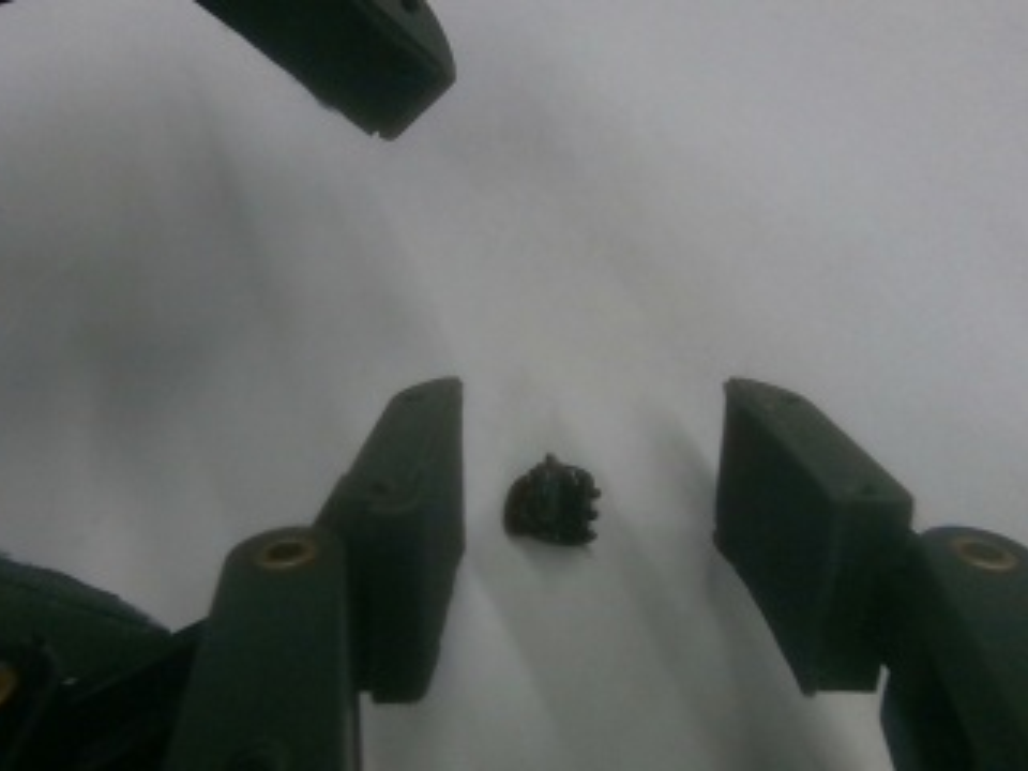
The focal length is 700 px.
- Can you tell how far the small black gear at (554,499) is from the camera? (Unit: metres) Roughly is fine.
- 0.12 m
